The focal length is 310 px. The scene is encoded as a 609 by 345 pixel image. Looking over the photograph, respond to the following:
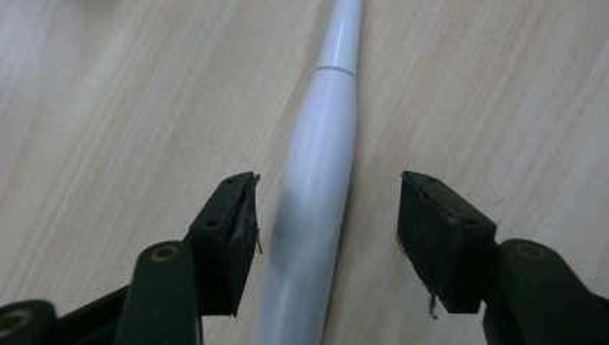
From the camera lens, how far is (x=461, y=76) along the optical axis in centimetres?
12.4

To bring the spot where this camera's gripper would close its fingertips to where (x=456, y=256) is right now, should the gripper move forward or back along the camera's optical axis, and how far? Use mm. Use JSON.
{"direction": "back", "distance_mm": 45}

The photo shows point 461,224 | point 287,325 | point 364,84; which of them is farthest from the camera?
point 364,84

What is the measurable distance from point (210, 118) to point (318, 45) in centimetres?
5.5

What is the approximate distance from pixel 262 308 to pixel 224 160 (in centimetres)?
6.0

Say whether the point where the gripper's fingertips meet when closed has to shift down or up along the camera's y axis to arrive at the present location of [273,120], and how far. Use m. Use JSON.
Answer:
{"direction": "up", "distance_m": 0.028}

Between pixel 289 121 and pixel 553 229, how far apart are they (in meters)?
0.110

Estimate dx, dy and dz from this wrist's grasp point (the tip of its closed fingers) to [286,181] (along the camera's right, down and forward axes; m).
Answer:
(-0.017, -0.003, 0.003)

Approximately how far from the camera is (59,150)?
13.9 cm

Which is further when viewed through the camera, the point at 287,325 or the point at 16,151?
the point at 16,151

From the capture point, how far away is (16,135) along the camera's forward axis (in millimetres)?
142

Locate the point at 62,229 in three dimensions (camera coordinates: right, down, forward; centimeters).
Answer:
(-10.6, 2.5, 13.6)

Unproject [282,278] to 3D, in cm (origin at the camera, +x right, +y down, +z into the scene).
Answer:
(-0.7, 3.7, 11.0)

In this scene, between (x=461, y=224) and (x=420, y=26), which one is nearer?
(x=461, y=224)

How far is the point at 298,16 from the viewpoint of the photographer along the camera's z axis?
13.3 cm

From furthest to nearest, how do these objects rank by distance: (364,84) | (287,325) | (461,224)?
(364,84), (287,325), (461,224)

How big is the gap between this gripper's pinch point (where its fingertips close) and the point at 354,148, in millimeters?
23

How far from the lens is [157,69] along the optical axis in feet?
0.450

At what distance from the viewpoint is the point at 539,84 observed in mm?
121

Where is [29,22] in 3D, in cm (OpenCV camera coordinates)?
(-12.8, -7.0, 14.5)

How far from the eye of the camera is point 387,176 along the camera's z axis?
0.407 feet

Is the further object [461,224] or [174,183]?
[174,183]

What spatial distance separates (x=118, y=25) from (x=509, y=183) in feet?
0.590

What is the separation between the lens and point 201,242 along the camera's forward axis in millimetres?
66

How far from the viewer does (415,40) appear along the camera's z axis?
0.416 feet

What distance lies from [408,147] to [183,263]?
0.095 m

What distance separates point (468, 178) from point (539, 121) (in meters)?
0.035
